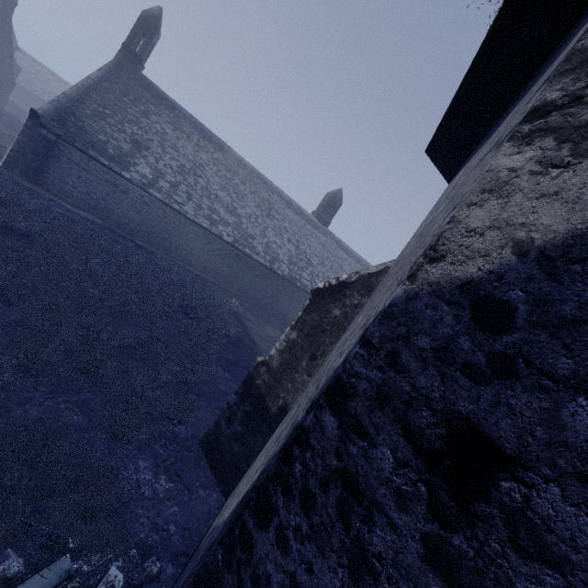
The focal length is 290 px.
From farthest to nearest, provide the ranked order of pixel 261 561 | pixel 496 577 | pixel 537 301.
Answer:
pixel 261 561
pixel 537 301
pixel 496 577

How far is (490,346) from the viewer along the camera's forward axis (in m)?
1.39

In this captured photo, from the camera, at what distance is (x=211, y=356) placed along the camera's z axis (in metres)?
9.74

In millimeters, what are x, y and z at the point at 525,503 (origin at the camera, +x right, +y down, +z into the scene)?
(843, 763, 1068)

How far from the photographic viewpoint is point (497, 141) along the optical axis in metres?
2.34

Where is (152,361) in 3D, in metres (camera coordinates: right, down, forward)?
(-3.30, 1.57, 6.83)

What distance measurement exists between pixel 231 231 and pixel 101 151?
843 centimetres

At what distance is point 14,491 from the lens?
3336mm

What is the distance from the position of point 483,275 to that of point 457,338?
373mm

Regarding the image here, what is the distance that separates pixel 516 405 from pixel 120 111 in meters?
23.6

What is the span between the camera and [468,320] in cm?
152

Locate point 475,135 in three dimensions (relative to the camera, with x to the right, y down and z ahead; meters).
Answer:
(2.72, -2.38, 4.41)

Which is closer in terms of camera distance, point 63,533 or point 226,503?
point 63,533

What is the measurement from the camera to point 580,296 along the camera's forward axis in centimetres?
122

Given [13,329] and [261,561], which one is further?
[13,329]

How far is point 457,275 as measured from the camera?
5.51 ft

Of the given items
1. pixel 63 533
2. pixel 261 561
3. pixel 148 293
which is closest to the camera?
pixel 261 561

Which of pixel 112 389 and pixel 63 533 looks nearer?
pixel 63 533

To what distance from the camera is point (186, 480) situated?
16.9 ft

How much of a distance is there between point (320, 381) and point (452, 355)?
177cm

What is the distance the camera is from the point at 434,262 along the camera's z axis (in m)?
1.84

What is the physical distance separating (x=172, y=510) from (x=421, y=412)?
4821mm

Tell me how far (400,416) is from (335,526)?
67 centimetres
